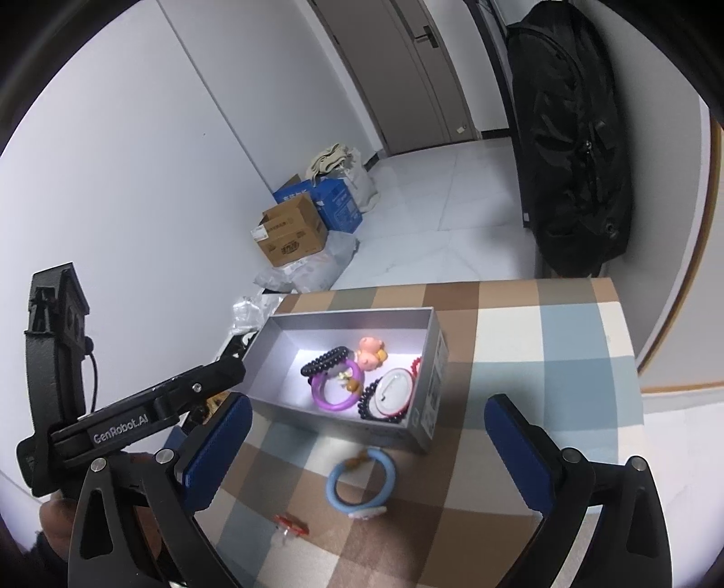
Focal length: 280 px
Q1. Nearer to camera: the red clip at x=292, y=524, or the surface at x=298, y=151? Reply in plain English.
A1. Of the red clip at x=292, y=524 and the surface at x=298, y=151, nearest the camera position is the red clip at x=292, y=524.

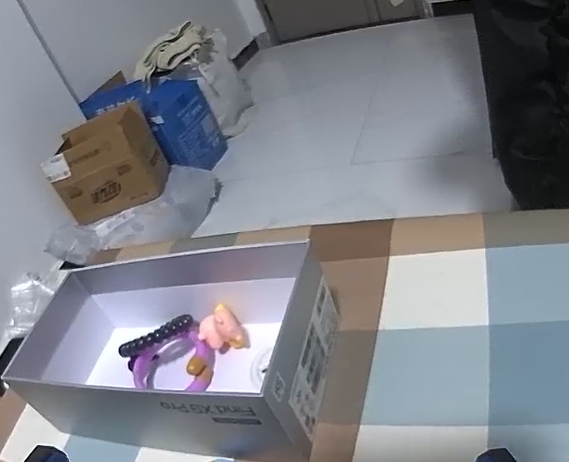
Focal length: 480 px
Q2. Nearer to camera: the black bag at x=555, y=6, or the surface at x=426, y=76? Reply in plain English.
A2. Of the black bag at x=555, y=6 and the surface at x=426, y=76, nearest the camera position is the black bag at x=555, y=6.

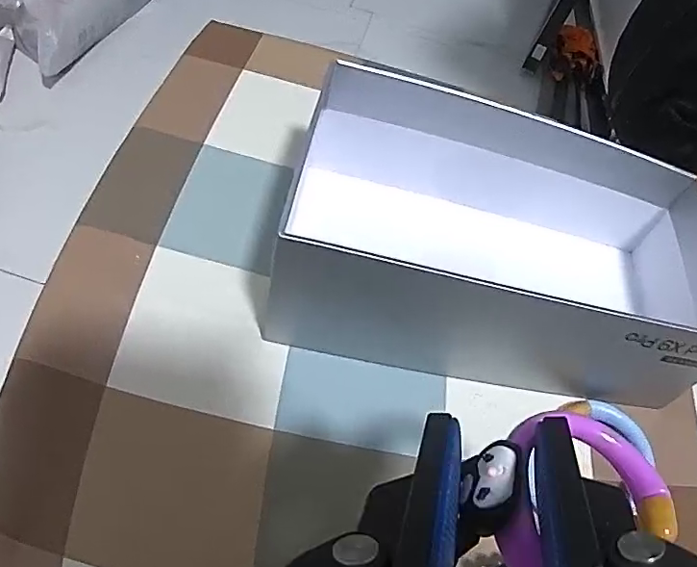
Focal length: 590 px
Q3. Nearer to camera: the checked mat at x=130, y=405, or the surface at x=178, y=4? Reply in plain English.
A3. Of the checked mat at x=130, y=405 and the surface at x=178, y=4, nearest the camera position is the checked mat at x=130, y=405.

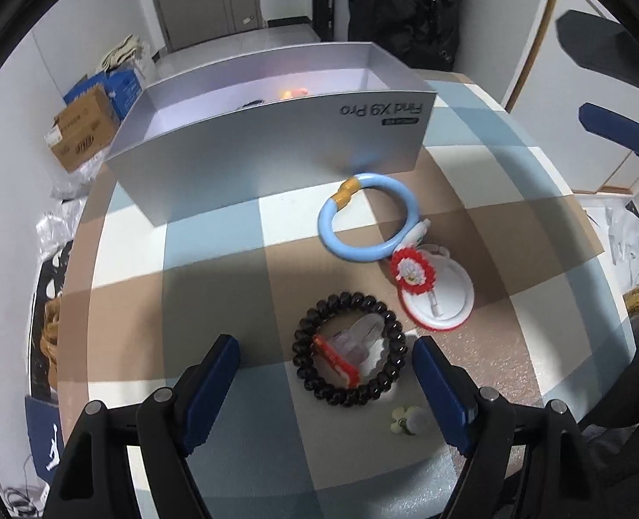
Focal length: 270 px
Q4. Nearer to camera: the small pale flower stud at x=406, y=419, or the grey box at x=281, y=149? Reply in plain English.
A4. Of the small pale flower stud at x=406, y=419 and the grey box at x=281, y=149, nearest the camera position is the small pale flower stud.

